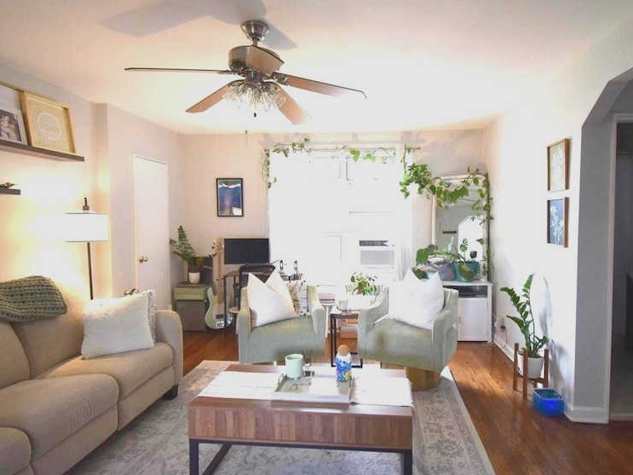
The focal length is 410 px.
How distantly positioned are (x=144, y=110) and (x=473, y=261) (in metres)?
3.84

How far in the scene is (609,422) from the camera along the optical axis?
2643 mm

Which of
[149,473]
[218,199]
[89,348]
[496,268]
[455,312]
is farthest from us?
[218,199]

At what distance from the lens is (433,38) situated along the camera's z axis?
2.37 metres

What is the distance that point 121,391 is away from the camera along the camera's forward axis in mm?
2615

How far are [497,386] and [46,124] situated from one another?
4166 mm

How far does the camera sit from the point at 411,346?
317 centimetres

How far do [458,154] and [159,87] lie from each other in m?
3.40

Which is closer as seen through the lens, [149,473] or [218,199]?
[149,473]

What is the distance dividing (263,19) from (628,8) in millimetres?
1890

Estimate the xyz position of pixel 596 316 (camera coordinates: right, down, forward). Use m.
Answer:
(1.88, 0.53, 2.61)

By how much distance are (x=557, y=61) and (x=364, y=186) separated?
2.69 metres

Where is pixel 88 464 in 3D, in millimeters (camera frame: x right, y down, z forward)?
(-1321, 1321, 2443)

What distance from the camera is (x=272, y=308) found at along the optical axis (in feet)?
11.8

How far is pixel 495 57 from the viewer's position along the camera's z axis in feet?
8.70

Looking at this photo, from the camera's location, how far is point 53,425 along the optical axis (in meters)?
2.11

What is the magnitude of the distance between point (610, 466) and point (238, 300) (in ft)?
12.5

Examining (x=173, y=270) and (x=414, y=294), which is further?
(x=173, y=270)

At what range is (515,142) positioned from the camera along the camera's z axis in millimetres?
3747

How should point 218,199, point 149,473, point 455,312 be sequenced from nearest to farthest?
1. point 149,473
2. point 455,312
3. point 218,199

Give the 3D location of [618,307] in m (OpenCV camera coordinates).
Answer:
(3.12, 0.72, 4.00)

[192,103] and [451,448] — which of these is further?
[192,103]

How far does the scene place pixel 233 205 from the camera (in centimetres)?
533
